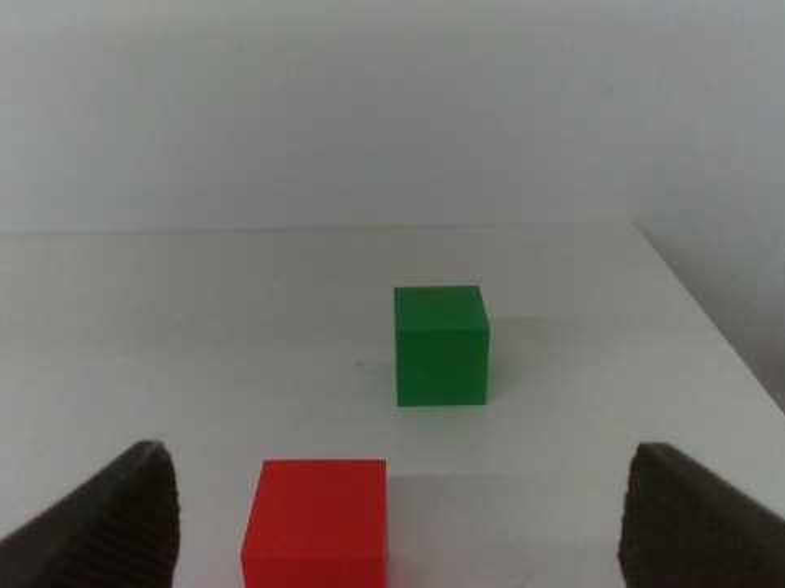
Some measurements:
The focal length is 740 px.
Of the green cube at (442, 345) or the red cube at (318, 521), which would a right-moving sweep hit last?
the green cube
Suppose the green cube at (442, 345) leans over sideways onto the red cube at (318, 521). Which side of the green cube at (442, 345) should be propped, right or left, camera's view?
left
To bring the camera into contact with one of the red cube at (318, 521) or the green cube at (442, 345), which needs more travel?
the green cube
